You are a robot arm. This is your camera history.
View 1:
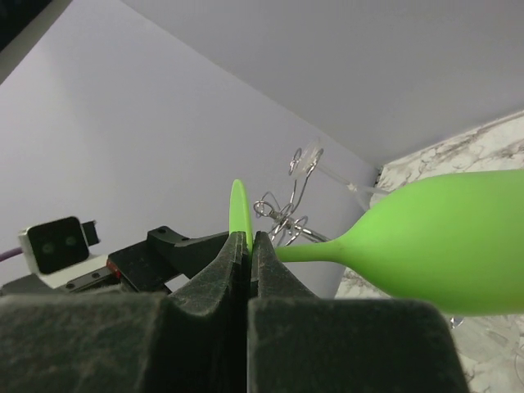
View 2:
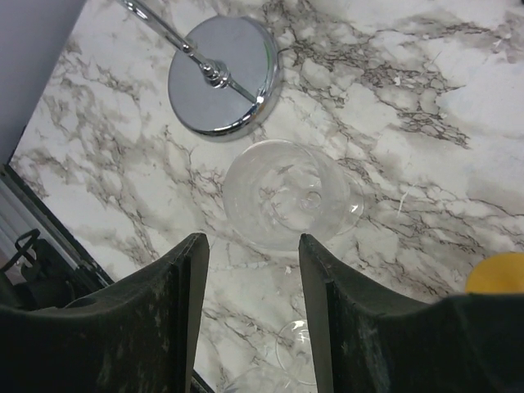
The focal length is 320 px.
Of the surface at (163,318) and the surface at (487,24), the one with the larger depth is the surface at (487,24).
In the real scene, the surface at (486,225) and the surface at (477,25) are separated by 182 millimeters, point to point.
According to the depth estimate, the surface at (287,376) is 345 millimeters from the camera.
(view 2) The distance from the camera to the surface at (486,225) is 282 millimeters.
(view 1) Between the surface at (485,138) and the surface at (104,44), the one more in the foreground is the surface at (485,138).
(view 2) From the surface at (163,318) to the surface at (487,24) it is 360 millimeters.
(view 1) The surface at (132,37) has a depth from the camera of 818 millimeters.
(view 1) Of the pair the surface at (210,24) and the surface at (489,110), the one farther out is the surface at (210,24).
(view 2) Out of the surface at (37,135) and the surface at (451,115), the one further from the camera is the surface at (37,135).
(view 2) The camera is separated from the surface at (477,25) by 290 millimeters.
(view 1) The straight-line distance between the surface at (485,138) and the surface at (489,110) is 57 millimeters.
